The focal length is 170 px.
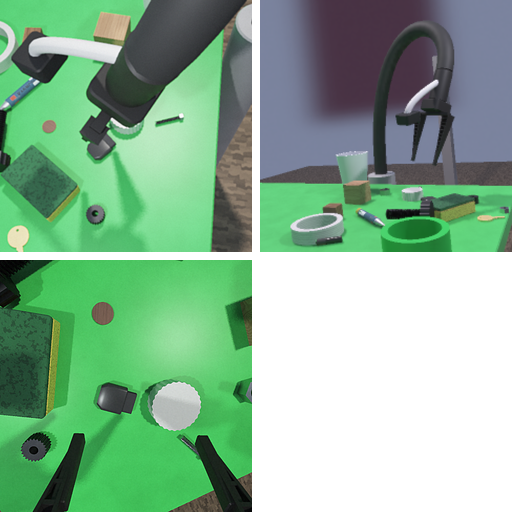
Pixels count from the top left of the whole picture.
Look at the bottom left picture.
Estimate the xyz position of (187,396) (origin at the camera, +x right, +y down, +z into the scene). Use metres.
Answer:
(0.062, 0.011, 0.174)

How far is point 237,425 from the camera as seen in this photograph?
209mm

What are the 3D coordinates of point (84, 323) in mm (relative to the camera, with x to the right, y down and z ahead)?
(-41, -62, 173)

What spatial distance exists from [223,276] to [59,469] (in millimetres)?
223

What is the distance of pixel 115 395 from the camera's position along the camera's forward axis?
0.176 metres

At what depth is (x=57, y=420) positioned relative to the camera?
0.186 metres

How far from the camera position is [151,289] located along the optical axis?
174mm

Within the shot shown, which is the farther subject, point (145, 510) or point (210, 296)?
point (145, 510)

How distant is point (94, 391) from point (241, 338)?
0.171 metres

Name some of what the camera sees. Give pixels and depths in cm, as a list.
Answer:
- cap (174, 404): 17.4 cm
- bolt (189, 444): 19.8 cm
- plug (116, 398): 17.7 cm
- sponge (27, 363): 14.7 cm
- coin (102, 313): 17.1 cm
- gear (37, 442): 17.3 cm

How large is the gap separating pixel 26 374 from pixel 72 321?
6.8cm

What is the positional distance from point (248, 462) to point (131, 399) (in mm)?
175

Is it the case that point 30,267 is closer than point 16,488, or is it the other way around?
point 30,267

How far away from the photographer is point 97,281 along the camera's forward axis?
16.8cm

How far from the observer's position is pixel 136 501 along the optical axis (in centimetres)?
21.2

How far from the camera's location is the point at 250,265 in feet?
0.589

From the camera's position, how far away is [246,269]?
7.08 inches

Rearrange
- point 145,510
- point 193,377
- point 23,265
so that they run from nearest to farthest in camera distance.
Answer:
point 23,265, point 193,377, point 145,510
